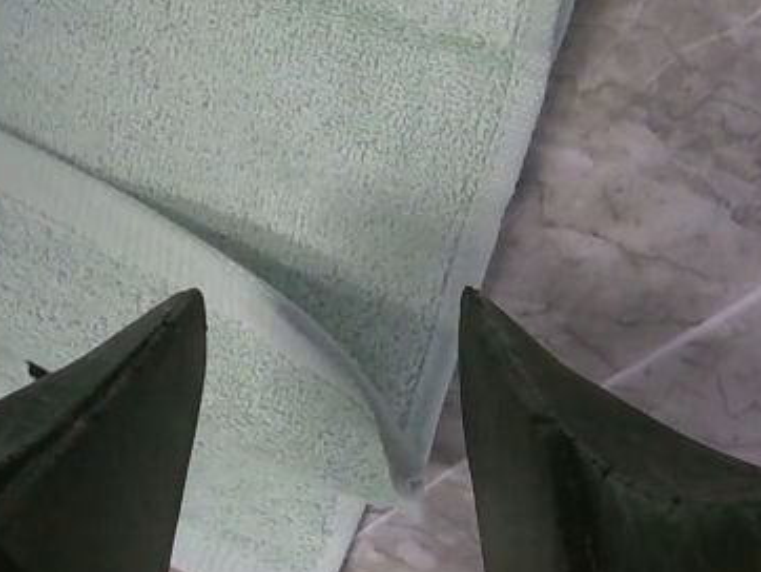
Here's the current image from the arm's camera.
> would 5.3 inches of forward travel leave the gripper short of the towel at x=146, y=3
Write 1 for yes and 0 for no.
0
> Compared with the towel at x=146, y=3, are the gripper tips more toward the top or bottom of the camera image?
bottom
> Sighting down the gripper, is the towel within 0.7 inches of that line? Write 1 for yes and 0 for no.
0
